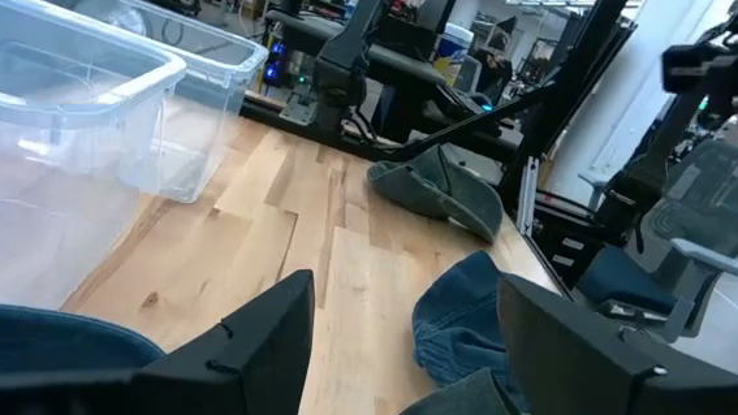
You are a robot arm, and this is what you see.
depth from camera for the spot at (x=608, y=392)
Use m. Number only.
0.064
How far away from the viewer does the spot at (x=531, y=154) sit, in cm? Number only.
83.3
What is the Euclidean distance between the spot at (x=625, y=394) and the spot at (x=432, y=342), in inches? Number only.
11.5
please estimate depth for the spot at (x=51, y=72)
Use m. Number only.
0.403
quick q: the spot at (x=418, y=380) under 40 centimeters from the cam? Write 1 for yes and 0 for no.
1
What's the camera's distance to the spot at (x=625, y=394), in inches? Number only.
2.4
